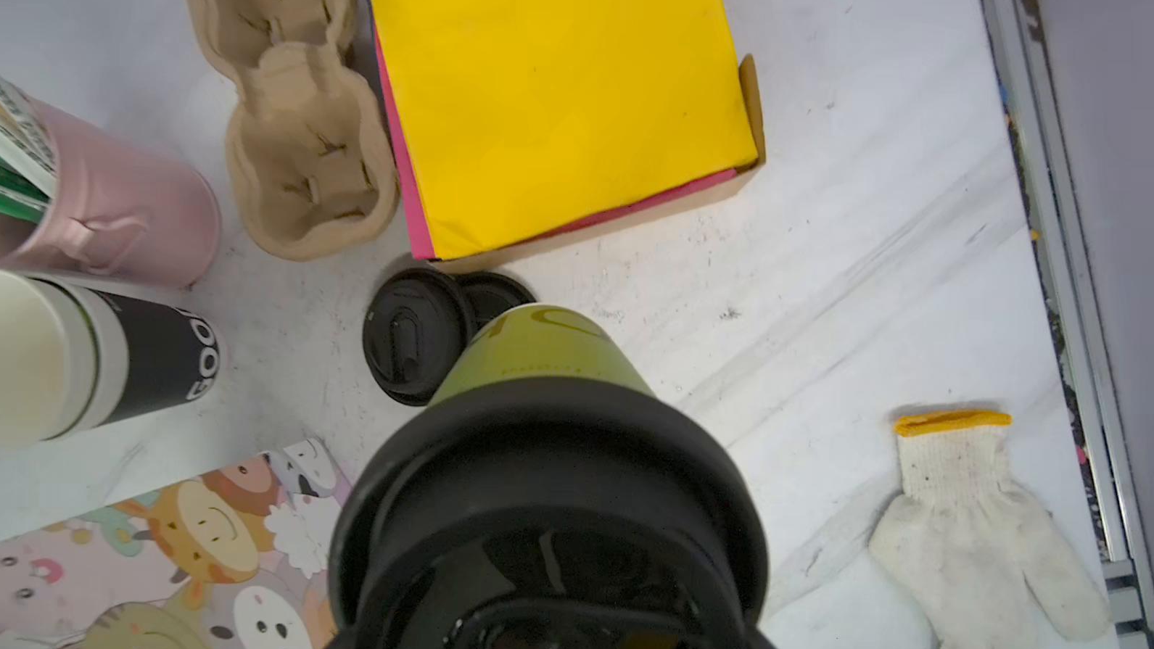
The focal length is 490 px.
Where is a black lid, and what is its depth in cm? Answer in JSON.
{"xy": [417, 328], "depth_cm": 32.5}
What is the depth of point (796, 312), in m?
0.333
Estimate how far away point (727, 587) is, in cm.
7.6
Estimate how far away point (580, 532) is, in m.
0.074
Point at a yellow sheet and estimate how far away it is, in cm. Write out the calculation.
Location: (562, 66)
Endpoints: (398, 106), (729, 33)
Span in pixels = √((729 - 398)² + (106 - 33)²) = 339 px
Real span ≈ 20.1 cm
Depth = focal length · real span / span in pixels = 490 · 20.1 / 339 = 29.1 cm
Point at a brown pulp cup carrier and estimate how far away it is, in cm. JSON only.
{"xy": [272, 6], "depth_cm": 34.4}
